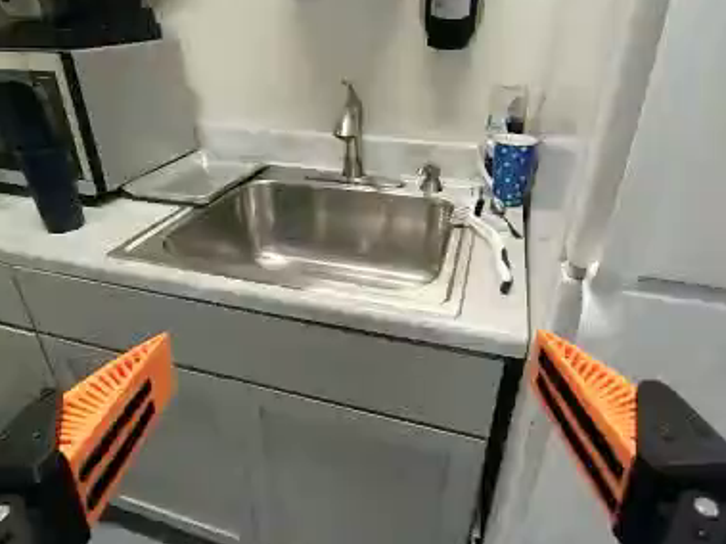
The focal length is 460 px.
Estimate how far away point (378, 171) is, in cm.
112.3
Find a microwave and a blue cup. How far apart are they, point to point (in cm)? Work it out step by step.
Microwave: pixel (115, 106), depth ≈ 95.3 cm
Blue cup: pixel (512, 146), depth ≈ 89.2 cm
Offset in the image plane ≈ 81.7 cm
Depth offset = 95.3 - 89.2 = 6.1 cm
Distance = sqrt(offset in the image plane^2 + depth offset^2) = sqrt(81.7^2 + 6.1^2) = 81.9 cm
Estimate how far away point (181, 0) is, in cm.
111.0
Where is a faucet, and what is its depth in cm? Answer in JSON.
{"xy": [355, 173], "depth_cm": 106.0}
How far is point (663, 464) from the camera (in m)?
0.109
